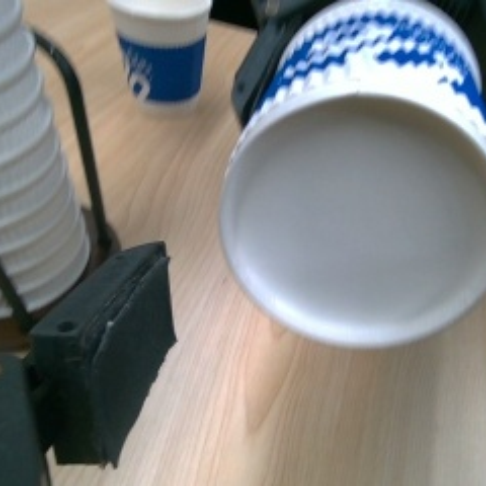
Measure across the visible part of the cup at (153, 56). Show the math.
Real size: about 6.2 cm
Endpoints: (124, 56), (203, 56)
Size in pixels = 203 - 124 = 79 px
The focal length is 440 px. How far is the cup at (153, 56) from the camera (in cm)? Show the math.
Distance from the camera = focal length * real size / size in pixels = 440 * 6.2 / 79 = 34.5 cm
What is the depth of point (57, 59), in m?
0.185
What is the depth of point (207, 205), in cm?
31.7
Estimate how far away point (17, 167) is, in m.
0.177
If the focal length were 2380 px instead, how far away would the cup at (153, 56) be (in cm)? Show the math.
Distance from the camera = focal length * real size / size in pixels = 2380 * 6.2 / 79 = 186.8 cm
